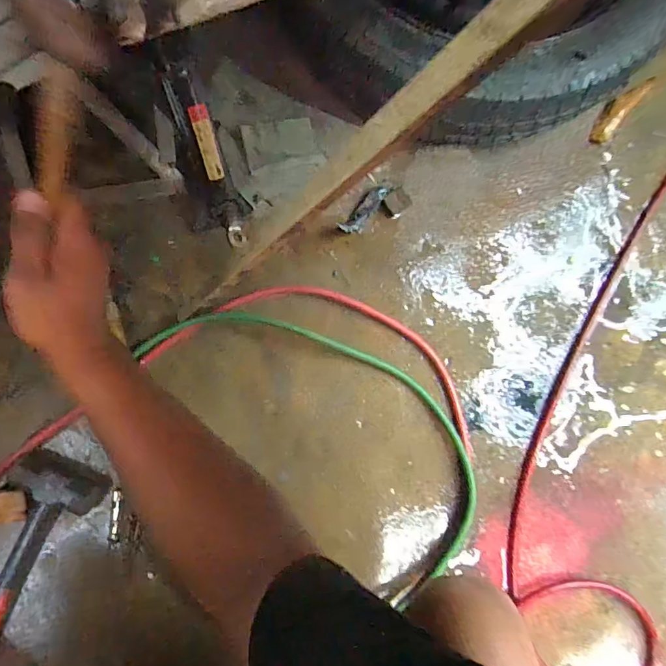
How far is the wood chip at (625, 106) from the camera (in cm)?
71.8
